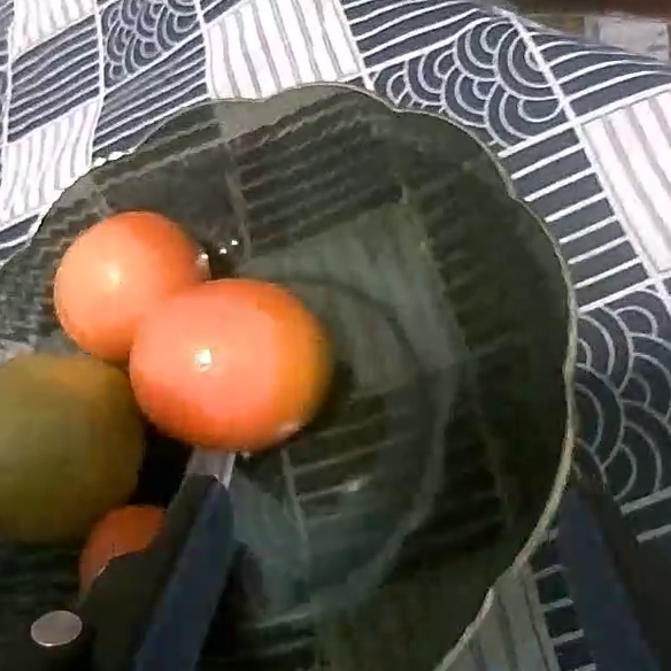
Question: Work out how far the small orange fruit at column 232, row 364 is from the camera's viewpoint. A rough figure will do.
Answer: 21 centimeters.

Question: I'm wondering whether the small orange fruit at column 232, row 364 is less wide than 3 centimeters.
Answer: No.

